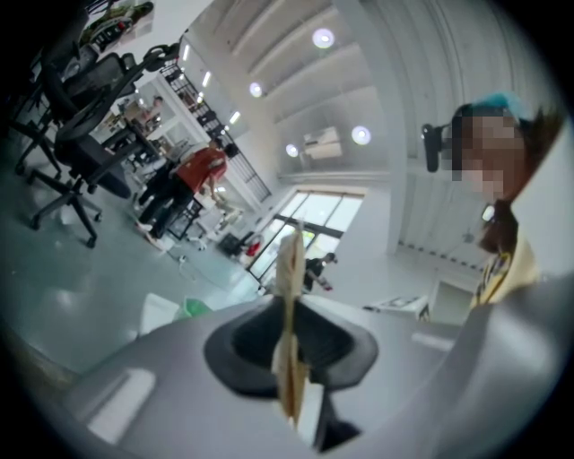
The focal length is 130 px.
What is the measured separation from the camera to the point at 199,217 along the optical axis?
2.36 meters

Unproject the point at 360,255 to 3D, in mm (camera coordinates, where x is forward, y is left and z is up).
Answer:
(2710, -1559, -551)

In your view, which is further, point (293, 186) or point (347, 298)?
point (293, 186)

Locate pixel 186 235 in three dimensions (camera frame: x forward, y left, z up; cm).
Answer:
(234.5, 205.5, -11.3)

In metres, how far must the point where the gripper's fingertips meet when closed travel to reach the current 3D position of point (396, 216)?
2.23

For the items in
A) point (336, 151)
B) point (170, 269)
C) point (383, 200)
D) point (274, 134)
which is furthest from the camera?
point (274, 134)

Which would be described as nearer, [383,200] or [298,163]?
[383,200]

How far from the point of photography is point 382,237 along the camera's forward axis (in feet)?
8.74

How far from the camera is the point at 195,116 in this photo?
351.0cm

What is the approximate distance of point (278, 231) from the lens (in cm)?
503.7

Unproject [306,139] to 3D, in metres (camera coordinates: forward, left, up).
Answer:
(4.221, -0.634, 3.189)

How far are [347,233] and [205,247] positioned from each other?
10.718ft

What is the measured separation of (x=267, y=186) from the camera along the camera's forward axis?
6.29 meters

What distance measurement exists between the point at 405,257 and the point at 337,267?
1422mm

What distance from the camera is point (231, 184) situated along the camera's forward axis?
505.0 cm

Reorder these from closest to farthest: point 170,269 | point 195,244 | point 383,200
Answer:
point 170,269, point 195,244, point 383,200

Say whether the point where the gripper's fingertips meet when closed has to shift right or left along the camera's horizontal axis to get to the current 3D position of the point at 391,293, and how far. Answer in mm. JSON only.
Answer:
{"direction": "right", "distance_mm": 1819}

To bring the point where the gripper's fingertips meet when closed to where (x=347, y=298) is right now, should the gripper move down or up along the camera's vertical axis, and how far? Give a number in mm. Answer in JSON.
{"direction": "down", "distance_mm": 1267}

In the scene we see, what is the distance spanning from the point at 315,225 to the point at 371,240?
1904 millimetres

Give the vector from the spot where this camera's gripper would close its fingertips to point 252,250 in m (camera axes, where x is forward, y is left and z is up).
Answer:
(4.212, 1.182, -0.633)

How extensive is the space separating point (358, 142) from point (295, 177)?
316.9cm

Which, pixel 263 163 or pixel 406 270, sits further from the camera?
pixel 263 163

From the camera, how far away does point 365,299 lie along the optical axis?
2.11 metres

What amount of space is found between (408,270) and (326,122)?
5.13m

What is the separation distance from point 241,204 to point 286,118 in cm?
436.7

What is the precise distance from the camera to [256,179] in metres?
5.80

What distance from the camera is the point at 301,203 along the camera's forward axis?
546.1 cm
